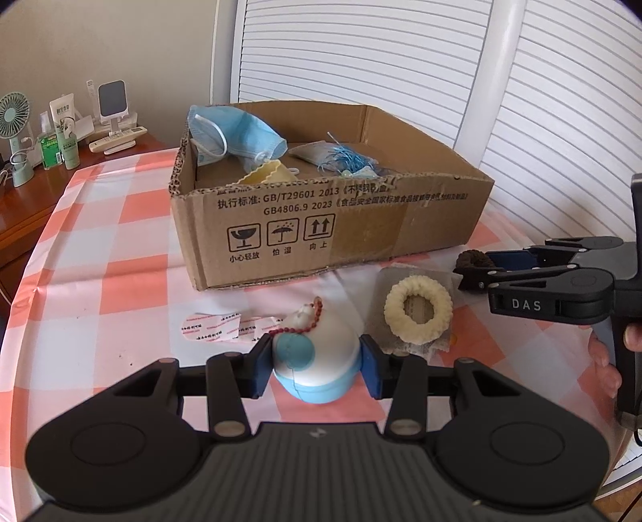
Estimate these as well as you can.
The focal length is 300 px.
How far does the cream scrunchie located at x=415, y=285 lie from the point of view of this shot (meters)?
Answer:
I'd say 0.185 meters.
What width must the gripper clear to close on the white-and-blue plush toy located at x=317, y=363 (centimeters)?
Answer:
Just about 4.1 centimeters.
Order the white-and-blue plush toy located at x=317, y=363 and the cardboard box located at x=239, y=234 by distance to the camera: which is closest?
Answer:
That's the white-and-blue plush toy.
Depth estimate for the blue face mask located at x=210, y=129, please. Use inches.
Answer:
9.7 inches from the camera.
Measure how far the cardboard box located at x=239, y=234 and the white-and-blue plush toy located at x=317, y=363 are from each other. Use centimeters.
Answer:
~9.3 centimeters
